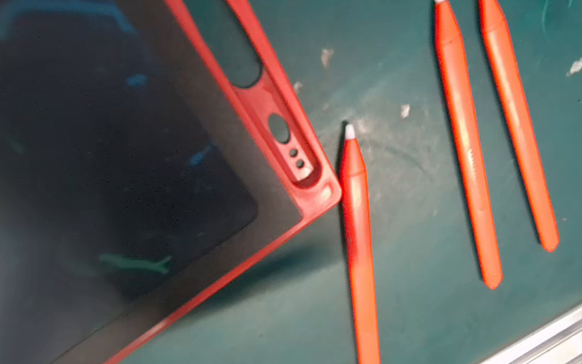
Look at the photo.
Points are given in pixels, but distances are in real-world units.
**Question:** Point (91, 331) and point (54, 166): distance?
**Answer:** 47 millimetres.

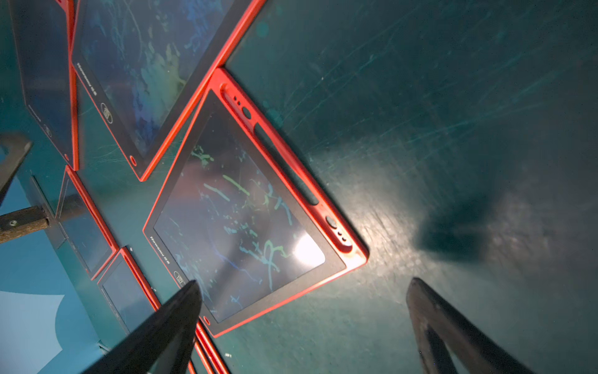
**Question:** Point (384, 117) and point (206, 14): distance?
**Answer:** 122 millimetres.

